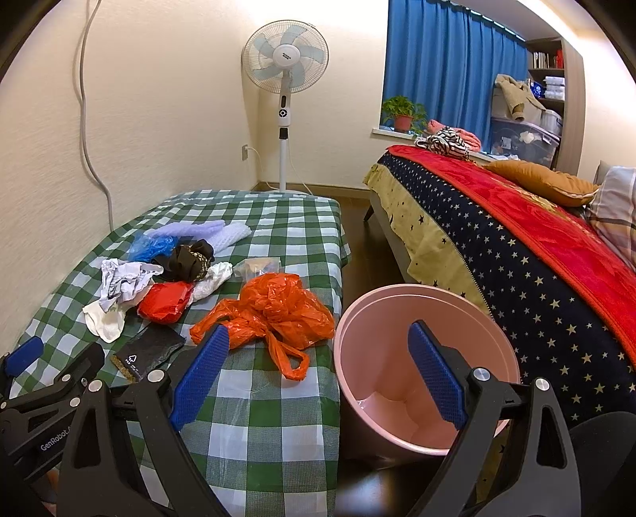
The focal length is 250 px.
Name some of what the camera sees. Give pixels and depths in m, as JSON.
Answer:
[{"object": "standing fan", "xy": [284, 80], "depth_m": 1.013}, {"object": "empty pink bin", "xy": [383, 351], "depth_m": 0.386}, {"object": "orange bag", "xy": [274, 310], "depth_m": 0.228}]

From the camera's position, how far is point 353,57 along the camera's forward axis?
43.70 inches

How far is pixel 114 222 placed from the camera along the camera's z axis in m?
0.394

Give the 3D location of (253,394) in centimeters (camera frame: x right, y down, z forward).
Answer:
(-5.6, 11.6, 18.7)

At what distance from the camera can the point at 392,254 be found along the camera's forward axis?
1123 millimetres

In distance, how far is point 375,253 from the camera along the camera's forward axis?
111.9 cm

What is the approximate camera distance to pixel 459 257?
39.8 cm

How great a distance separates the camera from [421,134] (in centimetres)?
157.5

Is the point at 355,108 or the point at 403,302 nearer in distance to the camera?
the point at 403,302

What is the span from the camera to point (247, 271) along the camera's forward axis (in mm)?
298

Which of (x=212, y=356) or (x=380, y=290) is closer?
(x=212, y=356)

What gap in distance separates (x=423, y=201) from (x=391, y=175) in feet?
1.112

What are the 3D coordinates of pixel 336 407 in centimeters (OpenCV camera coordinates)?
(1.7, 12.8, 18.7)

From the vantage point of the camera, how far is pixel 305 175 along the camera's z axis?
5.116ft

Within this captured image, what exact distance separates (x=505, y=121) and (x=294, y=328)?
2.558 m

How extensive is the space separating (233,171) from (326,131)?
0.673 metres

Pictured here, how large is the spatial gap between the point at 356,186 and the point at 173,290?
1535 mm
